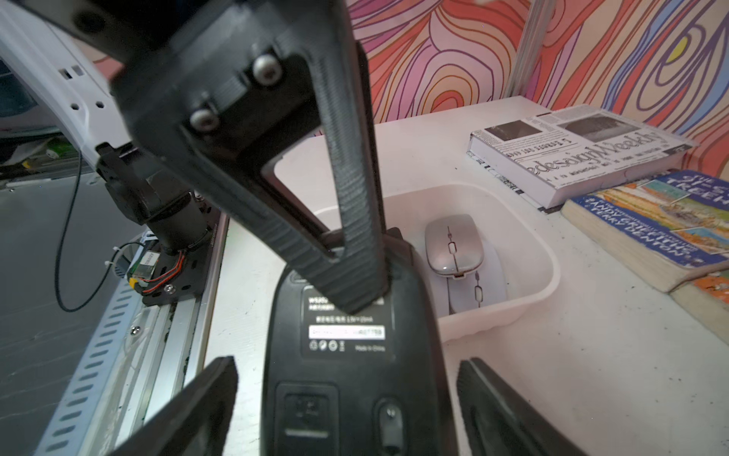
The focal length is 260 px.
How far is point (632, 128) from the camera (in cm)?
41.9
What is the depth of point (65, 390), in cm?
25.3
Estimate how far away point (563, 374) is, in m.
0.228
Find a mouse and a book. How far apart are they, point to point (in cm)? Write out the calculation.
Mouse: at (454, 247), depth ≈ 27.1 cm
Book: at (568, 152), depth ≈ 39.1 cm
Difference across the image ≈ 25.7 cm
Depth difference = 39.1 - 27.1 = 12.0 cm
Total distance = √(difference across the image² + depth difference²) = √(25.7² + 12.0²) = 28.4 cm
